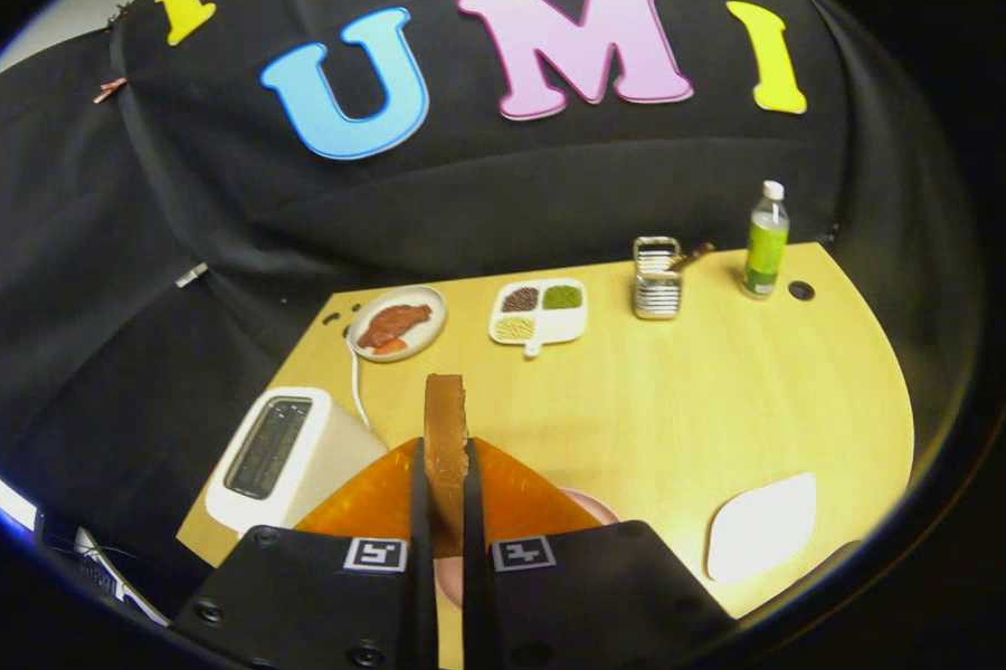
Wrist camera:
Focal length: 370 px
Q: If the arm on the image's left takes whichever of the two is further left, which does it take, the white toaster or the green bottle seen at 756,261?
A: The white toaster
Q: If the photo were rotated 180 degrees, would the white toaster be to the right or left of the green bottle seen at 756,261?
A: Right
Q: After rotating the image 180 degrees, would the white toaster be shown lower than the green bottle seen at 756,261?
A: No
